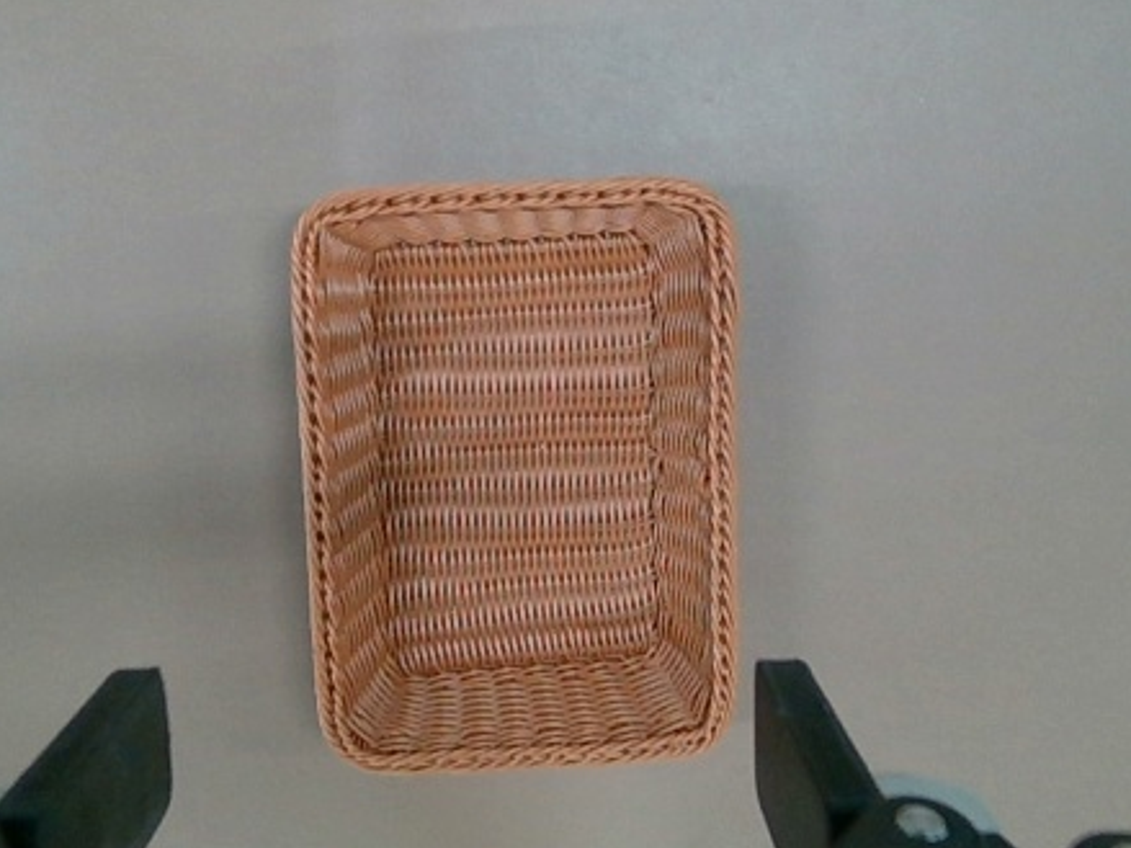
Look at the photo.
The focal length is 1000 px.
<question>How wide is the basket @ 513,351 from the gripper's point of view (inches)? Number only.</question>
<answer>9.4</answer>
